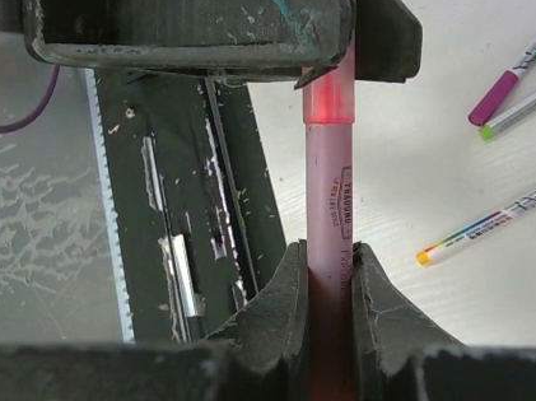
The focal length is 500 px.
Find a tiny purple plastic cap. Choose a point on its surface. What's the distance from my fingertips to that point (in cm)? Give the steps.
Where the fingertips would meet: pixel (334, 255), depth: about 14.9 cm
Tiny purple plastic cap: pixel (492, 101), depth: about 33.4 cm
Forward = object depth - fingertip depth = 33.4 - 14.9 = 18.5 cm
Right of the fingertips: about 10.4 cm
Down from the fingertips: about -8.3 cm
Distance = sqrt(forward^2 + right^2 + down^2) = sqrt(18.5^2 + 10.4^2 + (-8.3)^2) = 22.8 cm
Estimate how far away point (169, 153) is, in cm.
43.6
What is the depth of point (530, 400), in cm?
3.3
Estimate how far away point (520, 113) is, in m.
0.33
